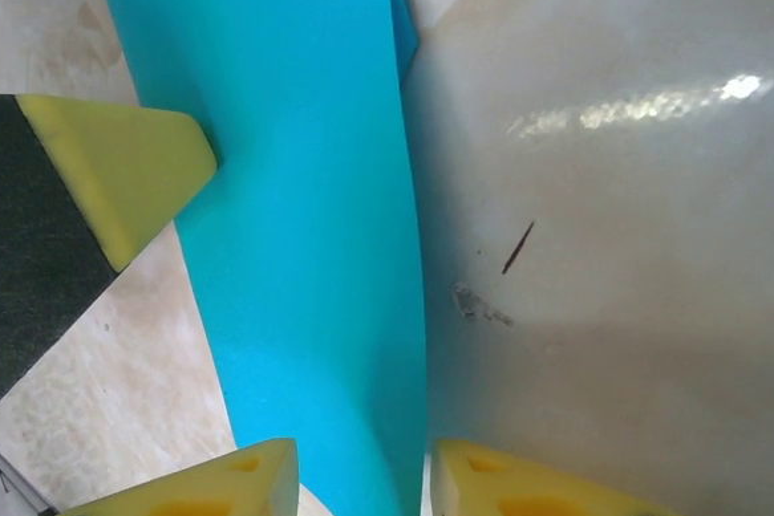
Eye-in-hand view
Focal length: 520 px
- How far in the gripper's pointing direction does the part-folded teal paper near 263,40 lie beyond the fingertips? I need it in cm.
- roughly 4.6 cm
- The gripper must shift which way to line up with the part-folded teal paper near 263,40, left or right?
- left
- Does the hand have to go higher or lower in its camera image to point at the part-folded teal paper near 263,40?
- up
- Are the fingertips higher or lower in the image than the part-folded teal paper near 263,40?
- lower
